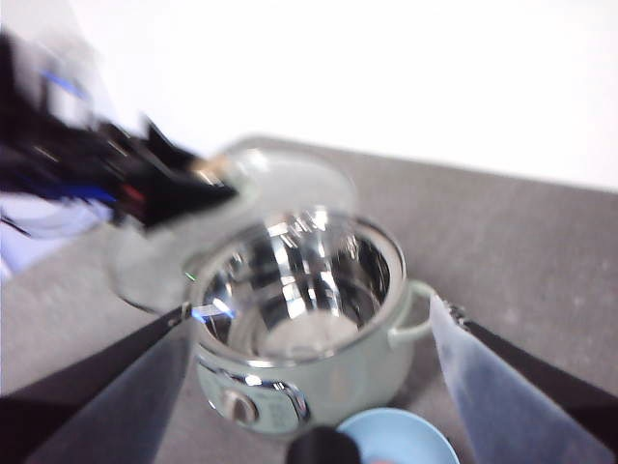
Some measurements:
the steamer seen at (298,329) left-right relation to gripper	left
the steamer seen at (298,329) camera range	54.4 centimeters
